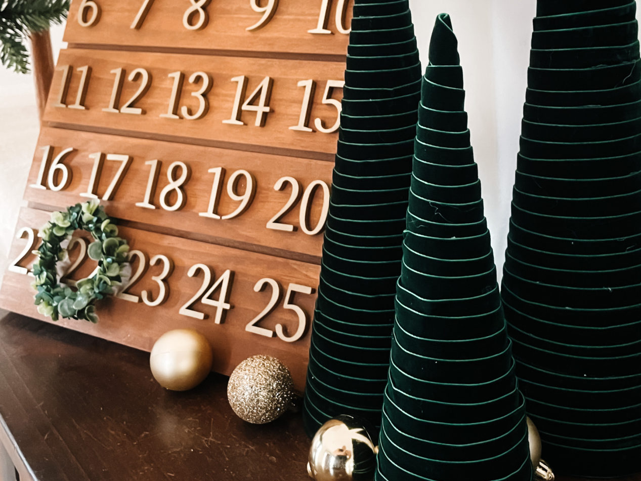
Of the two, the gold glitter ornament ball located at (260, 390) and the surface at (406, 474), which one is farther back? the gold glitter ornament ball located at (260, 390)
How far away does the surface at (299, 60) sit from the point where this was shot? roughly 82.0 centimetres
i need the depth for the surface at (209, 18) roughly 87.7 centimetres
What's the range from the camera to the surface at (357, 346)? roughly 64.6 centimetres
